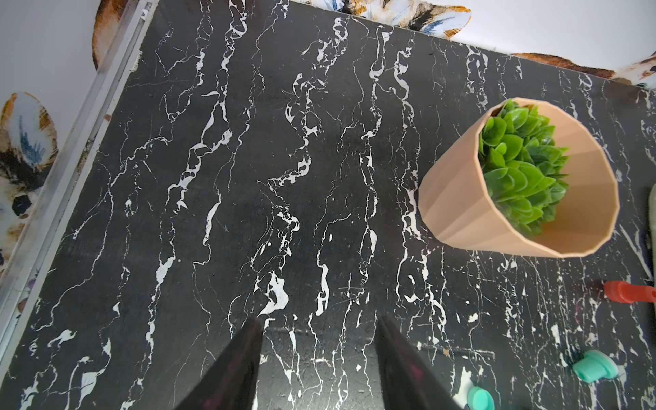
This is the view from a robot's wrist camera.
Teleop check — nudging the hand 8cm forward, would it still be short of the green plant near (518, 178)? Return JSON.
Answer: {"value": true}
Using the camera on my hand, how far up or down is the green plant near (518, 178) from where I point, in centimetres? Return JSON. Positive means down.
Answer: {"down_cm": -2}
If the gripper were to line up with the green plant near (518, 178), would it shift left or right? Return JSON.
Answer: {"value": "right"}
